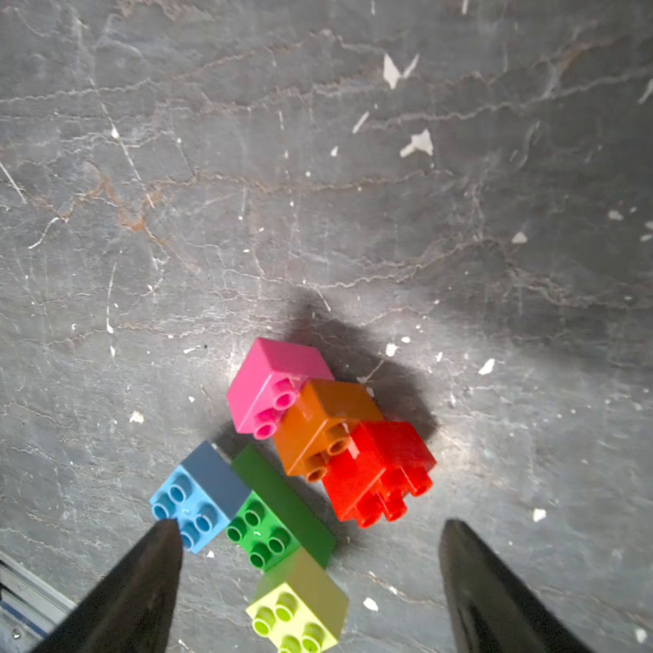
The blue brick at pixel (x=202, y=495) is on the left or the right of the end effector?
left

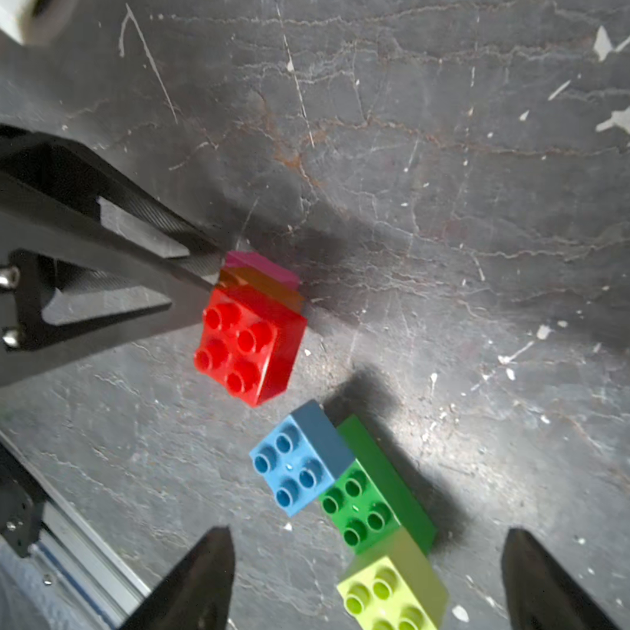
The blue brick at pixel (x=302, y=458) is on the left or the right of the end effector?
left

